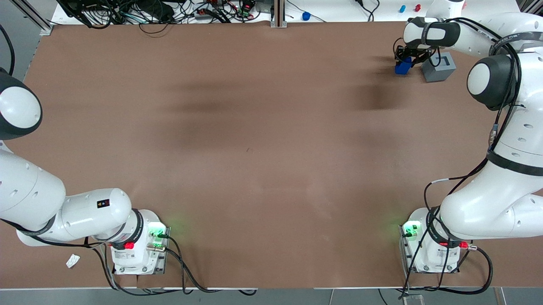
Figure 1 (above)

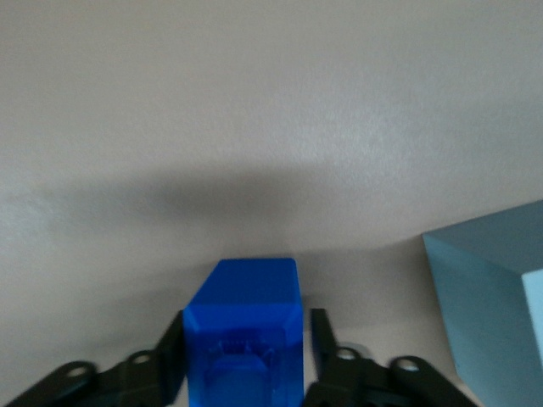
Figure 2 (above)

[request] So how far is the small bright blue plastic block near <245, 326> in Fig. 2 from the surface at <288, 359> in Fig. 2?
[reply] About 0.020 m
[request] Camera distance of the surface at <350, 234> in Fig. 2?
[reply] About 0.189 m
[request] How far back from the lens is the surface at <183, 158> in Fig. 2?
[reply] About 0.188 m
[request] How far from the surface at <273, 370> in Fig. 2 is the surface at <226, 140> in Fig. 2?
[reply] About 0.122 m
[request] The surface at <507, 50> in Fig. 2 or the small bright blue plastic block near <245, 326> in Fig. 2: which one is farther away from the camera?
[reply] The surface at <507, 50> in Fig. 2
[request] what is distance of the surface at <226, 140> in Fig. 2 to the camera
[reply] About 0.187 m
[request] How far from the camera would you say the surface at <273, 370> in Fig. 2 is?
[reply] About 0.118 m
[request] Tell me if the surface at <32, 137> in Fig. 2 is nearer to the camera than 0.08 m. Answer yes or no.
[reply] No
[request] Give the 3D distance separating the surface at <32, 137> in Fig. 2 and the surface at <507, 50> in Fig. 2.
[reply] About 0.275 m
